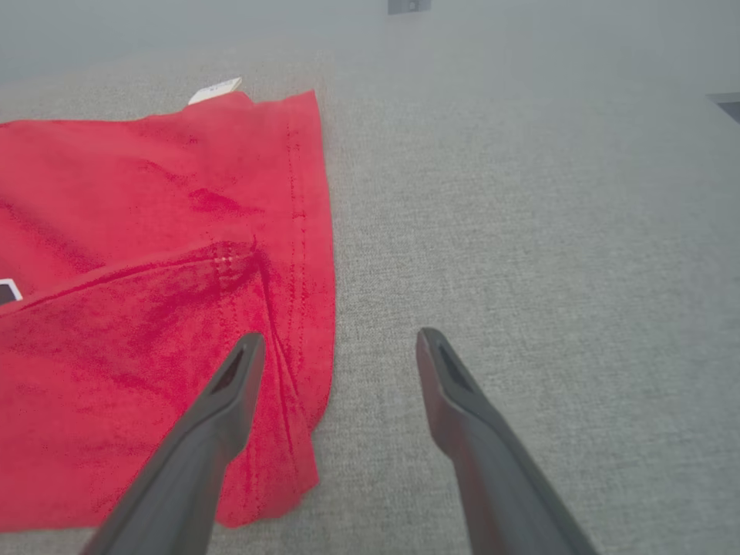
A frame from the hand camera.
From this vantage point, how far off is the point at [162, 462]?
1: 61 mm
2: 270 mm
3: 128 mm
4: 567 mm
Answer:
1: 61 mm
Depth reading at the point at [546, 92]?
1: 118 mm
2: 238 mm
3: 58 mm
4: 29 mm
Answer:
2: 238 mm
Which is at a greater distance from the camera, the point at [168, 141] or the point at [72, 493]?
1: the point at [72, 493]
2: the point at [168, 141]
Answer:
2: the point at [168, 141]
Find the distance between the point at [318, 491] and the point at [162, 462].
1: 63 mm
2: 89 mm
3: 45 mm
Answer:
1: 63 mm
